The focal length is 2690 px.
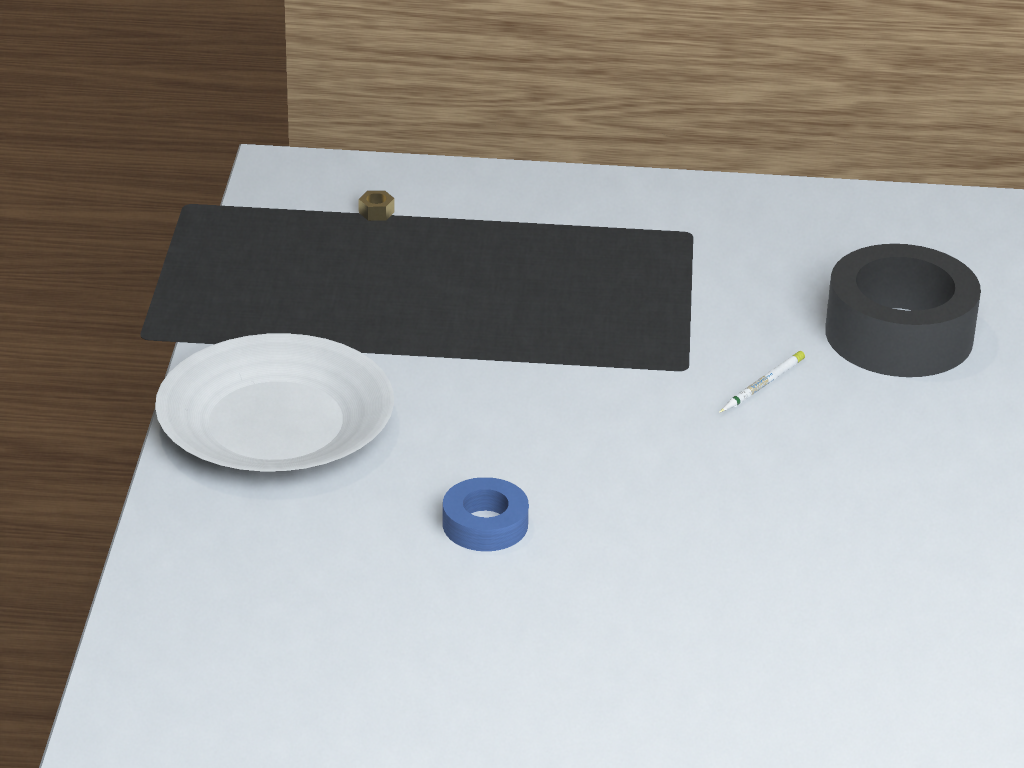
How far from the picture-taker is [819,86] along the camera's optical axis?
2.60 meters

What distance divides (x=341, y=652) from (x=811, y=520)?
0.36 metres

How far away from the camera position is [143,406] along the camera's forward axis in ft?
11.23

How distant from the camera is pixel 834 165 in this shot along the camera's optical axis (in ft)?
8.71

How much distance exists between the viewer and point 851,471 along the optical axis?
6.384 ft

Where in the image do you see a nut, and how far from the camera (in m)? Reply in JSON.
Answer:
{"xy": [376, 205], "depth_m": 2.206}

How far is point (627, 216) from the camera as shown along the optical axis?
222.8cm

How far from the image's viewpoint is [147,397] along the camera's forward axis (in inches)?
135.36

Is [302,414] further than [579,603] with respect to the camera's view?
Yes

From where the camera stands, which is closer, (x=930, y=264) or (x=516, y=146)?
(x=930, y=264)

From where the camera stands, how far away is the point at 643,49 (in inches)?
102.25

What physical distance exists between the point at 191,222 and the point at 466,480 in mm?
434

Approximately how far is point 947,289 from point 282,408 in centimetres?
52.4

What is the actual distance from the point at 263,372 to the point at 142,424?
140.0 cm

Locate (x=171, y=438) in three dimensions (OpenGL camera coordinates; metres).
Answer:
(-0.244, -0.039, -1.924)

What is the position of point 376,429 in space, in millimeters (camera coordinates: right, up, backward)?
(-98, -33, -1940)

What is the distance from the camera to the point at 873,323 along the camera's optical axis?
202.7 cm

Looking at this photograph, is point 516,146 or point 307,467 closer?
point 307,467
